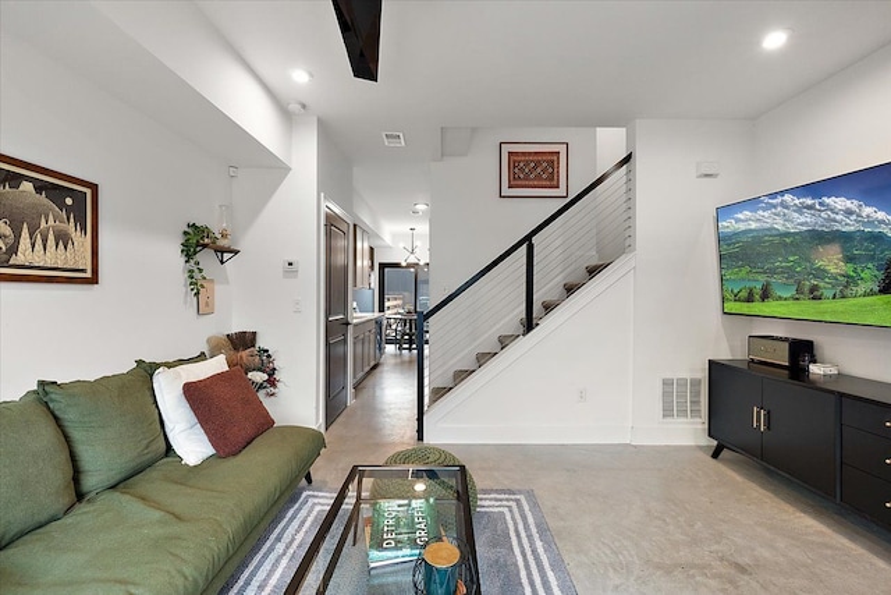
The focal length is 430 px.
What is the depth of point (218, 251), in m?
3.332
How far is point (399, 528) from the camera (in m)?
1.687
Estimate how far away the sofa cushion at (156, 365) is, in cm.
230.4
